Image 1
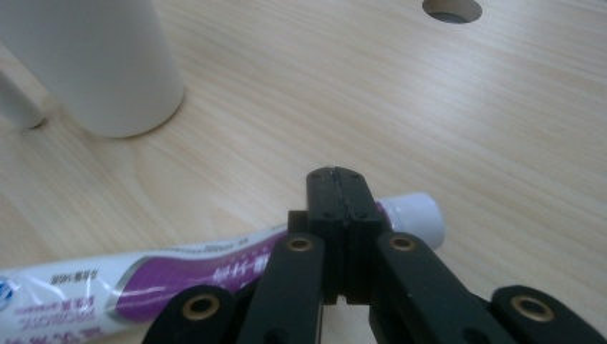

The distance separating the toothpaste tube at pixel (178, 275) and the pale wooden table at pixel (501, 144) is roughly 192 millimetres.
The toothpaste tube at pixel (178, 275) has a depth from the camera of 118 millimetres.
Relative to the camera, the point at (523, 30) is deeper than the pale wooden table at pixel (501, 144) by 62 millimetres.
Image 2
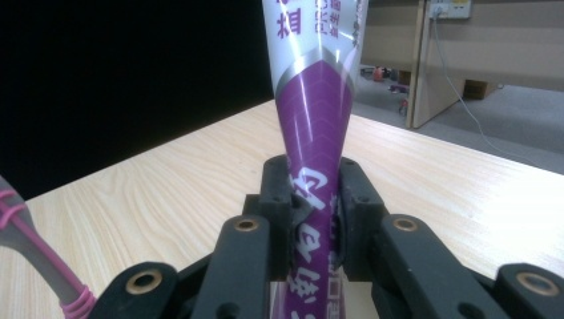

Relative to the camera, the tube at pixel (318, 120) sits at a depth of 83 millimetres.
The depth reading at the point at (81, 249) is 289 millimetres.
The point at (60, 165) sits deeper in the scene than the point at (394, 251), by 364 millimetres.
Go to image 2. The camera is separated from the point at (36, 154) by 407 millimetres.
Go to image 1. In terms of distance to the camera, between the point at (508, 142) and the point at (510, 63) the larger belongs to the point at (510, 63).
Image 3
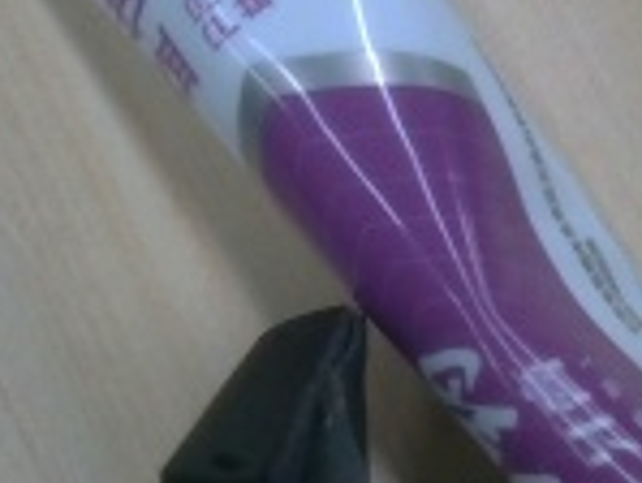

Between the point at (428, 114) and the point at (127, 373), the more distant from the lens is the point at (127, 373).
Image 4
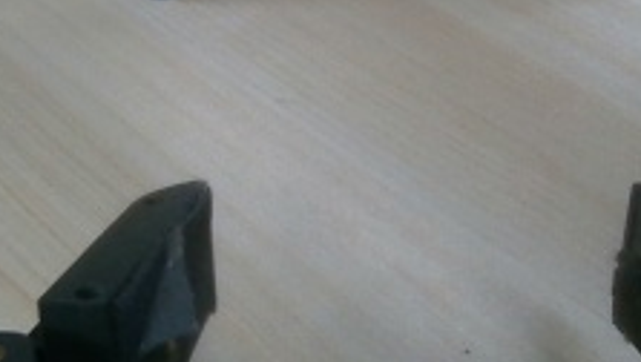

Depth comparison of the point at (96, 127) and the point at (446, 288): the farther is the point at (96, 127).
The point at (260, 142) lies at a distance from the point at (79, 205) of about 44 millimetres.
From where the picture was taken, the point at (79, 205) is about 147 millimetres away.
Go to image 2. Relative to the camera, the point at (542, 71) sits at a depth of 1127 millimetres.
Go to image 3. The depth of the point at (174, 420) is 123 millimetres.
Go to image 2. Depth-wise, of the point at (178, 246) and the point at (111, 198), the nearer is the point at (178, 246).
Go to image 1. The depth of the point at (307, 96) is 215 millimetres.
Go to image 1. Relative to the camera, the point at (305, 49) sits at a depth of 244 millimetres.
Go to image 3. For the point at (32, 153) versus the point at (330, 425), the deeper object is the point at (32, 153).
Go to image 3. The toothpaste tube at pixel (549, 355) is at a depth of 84 millimetres.
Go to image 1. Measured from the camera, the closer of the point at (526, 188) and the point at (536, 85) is the point at (526, 188).
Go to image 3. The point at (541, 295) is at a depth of 87 millimetres.
